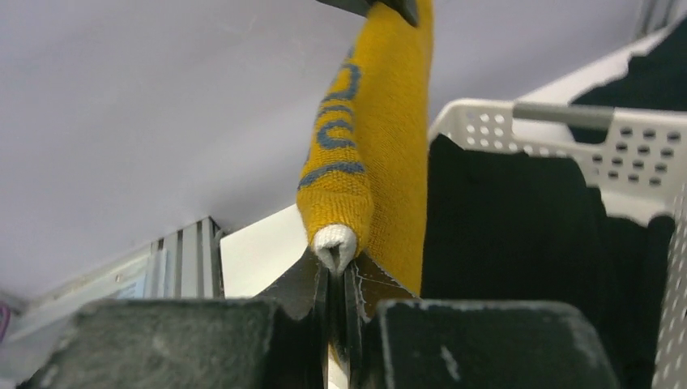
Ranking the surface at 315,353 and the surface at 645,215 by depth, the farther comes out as the surface at 645,215.
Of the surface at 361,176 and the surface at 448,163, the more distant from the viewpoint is the surface at 448,163.
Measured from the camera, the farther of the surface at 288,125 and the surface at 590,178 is the surface at 288,125.
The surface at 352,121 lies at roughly 14.9 centimetres from the camera.
